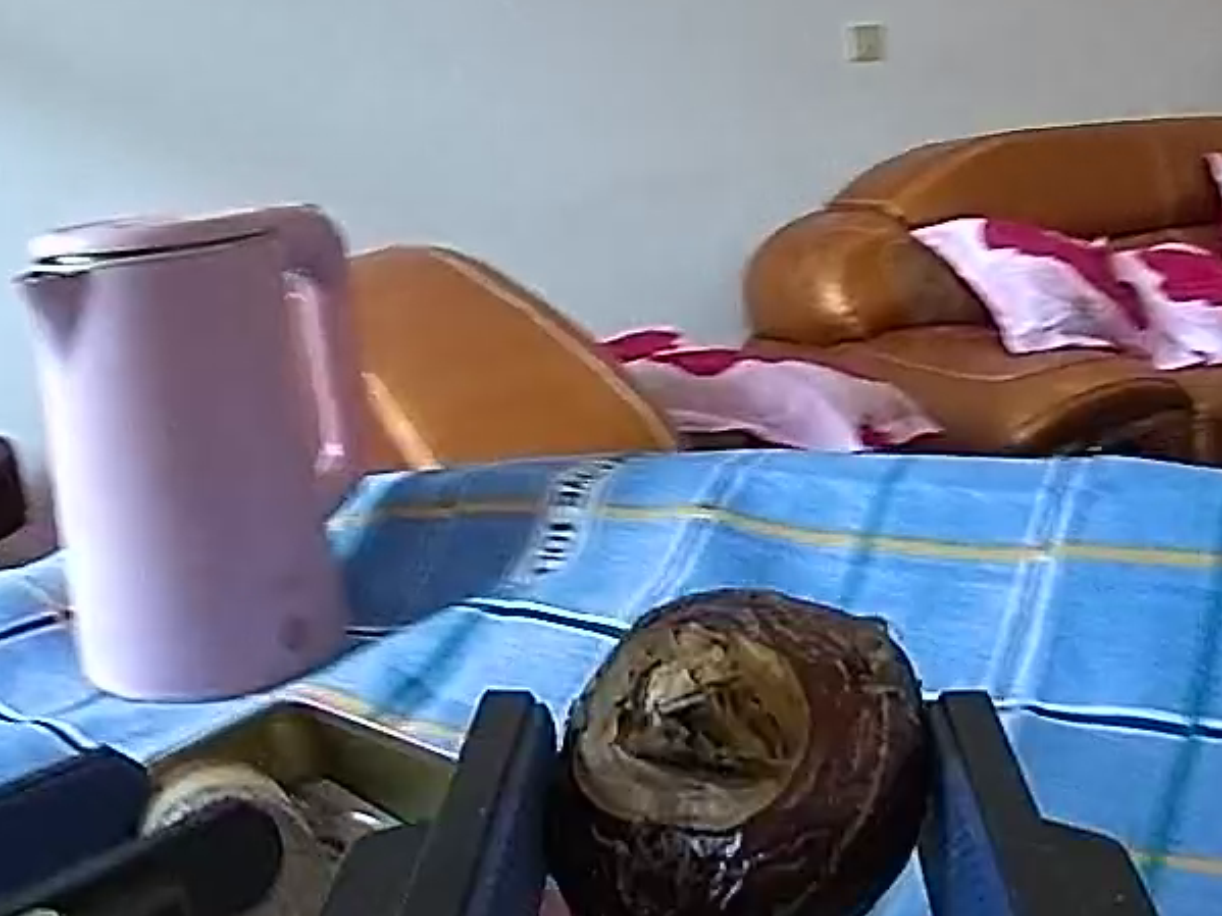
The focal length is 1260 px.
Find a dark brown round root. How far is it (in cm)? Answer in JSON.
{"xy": [737, 796], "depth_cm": 10.2}
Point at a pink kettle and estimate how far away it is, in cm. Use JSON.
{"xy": [194, 345], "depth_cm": 50.7}
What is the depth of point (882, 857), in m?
0.10
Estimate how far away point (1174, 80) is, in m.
3.39
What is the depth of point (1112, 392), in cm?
214.9
